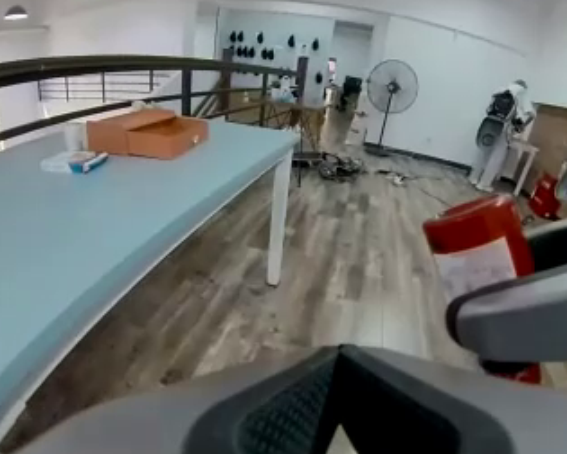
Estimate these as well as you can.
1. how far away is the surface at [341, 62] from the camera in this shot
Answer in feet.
16.2 ft
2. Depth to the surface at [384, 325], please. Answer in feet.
3.9 ft
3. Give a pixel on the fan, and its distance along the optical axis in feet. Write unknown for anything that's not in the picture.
[391, 90], 11.9 ft
